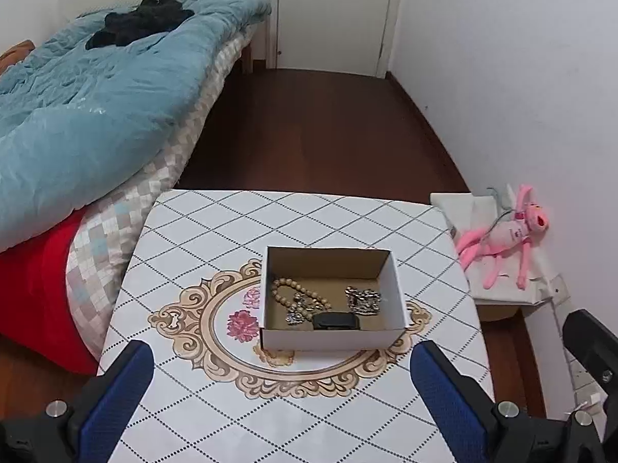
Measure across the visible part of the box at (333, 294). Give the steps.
Real size ~ 13.6 cm
Edges: (332, 350), (334, 248)
Size in pixels = sqrt((334 - 332)**2 + (350 - 248)**2) = 102 px
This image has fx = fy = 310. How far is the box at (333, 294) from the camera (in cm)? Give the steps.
Depth = focal length * real size / size in pixels = 310 * 13.6 / 102 = 41.3 cm
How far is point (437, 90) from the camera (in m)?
1.380
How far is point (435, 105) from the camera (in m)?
1.427
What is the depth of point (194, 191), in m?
0.570
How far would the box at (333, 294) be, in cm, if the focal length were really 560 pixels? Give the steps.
Depth = focal length * real size / size in pixels = 560 * 13.6 / 102 = 74.7 cm
